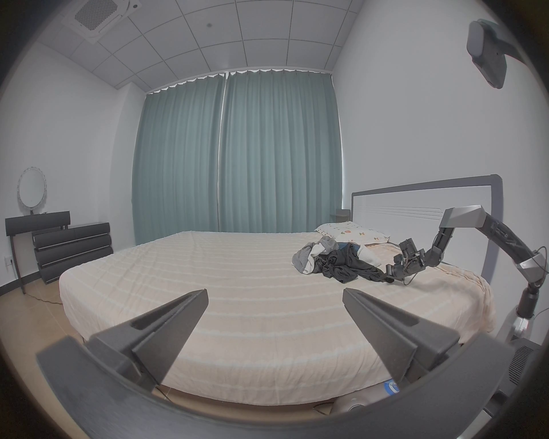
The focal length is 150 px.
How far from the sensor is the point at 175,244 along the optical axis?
3.475ft

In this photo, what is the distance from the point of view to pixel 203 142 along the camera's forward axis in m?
1.847

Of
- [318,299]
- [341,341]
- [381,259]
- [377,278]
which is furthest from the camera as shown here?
[381,259]

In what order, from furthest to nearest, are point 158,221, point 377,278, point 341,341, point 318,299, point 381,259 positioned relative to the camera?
1. point 158,221
2. point 381,259
3. point 377,278
4. point 318,299
5. point 341,341

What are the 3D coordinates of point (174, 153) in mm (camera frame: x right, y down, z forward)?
(-1476, -980, 1856)

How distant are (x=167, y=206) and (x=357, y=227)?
8.131 ft

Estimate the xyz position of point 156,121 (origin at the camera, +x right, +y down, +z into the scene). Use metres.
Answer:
(-1.940, -1.624, 1.785)

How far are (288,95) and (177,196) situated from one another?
7.225 ft

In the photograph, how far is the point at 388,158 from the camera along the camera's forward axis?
0.963 m

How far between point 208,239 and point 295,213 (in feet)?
3.789

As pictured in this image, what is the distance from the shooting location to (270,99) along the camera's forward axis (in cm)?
178.6

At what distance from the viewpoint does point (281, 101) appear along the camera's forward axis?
1.790 meters

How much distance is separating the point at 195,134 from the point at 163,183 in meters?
0.874

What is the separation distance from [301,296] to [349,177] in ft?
5.557

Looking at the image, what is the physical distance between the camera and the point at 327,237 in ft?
2.474

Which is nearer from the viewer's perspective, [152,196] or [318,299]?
[318,299]

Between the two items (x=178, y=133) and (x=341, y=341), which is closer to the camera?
(x=341, y=341)

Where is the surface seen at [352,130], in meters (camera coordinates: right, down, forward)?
(0.950, -1.065, 1.477)

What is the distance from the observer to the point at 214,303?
1.381ft

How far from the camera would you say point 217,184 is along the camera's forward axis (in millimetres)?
1909

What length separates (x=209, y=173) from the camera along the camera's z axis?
6.220 ft

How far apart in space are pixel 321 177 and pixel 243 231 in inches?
50.68
